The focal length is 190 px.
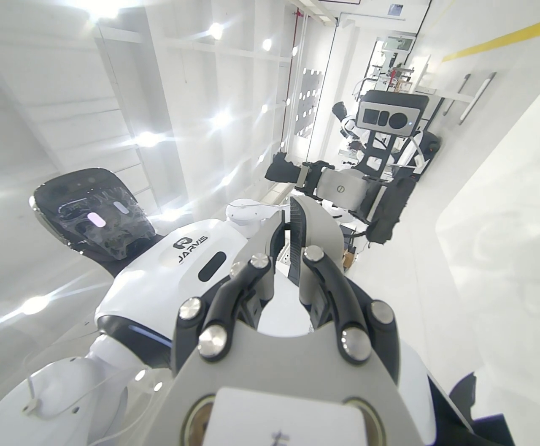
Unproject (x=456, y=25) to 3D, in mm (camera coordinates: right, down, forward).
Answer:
(2885, -3098, 3168)

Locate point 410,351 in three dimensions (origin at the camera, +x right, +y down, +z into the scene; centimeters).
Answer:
(25.0, 28.7, 37.9)

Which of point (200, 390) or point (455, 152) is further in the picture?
point (455, 152)

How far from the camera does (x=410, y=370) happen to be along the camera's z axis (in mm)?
351

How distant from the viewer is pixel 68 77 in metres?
2.558

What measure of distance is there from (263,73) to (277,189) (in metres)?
3.866

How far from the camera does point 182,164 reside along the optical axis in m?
4.277

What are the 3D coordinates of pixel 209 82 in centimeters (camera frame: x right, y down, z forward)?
(-169.2, -280.1, 415.6)

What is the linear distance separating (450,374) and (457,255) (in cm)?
126.6

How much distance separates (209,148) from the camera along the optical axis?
186.46 inches

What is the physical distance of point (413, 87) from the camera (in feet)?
6.918

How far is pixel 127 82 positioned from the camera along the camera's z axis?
3.109 m

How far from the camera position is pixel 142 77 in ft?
10.662

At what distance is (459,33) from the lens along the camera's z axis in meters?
2.957

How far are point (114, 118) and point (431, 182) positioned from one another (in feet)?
15.846

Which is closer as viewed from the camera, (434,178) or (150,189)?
(434,178)

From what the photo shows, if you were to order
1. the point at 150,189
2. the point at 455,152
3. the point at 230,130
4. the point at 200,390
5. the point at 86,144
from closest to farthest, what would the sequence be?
1. the point at 200,390
2. the point at 455,152
3. the point at 86,144
4. the point at 150,189
5. the point at 230,130

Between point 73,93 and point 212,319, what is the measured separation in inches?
168.78

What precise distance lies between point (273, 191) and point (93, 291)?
5615 mm

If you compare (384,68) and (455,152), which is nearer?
(455,152)

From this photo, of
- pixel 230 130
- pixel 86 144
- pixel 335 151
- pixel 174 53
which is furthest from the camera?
pixel 335 151

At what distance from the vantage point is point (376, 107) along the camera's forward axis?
0.210m

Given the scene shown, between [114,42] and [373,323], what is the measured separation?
457.7 cm
